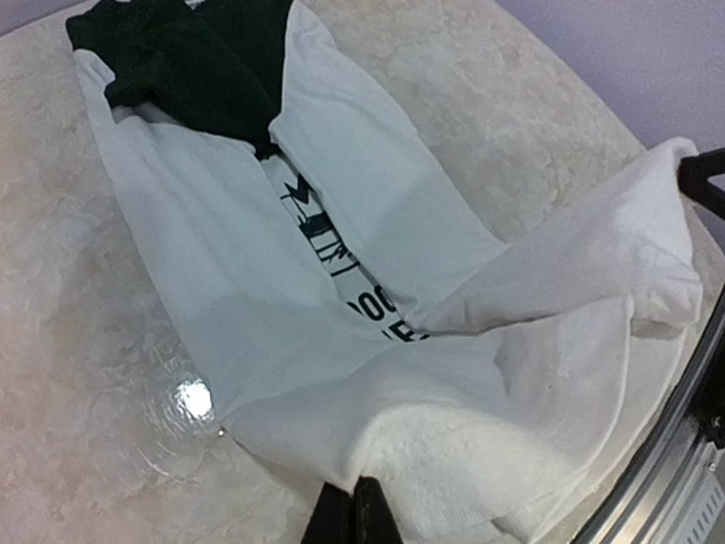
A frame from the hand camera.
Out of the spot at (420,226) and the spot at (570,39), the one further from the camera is the spot at (570,39).
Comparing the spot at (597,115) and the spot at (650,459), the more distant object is the spot at (597,115).
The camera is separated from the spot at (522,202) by 38.5 centimeters.
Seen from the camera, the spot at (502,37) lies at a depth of 51.0 centimeters.
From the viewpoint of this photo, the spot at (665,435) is 32.2 centimeters away.
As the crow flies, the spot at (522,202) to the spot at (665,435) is 25.7 centimeters.
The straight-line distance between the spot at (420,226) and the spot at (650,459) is 28.9 centimeters.
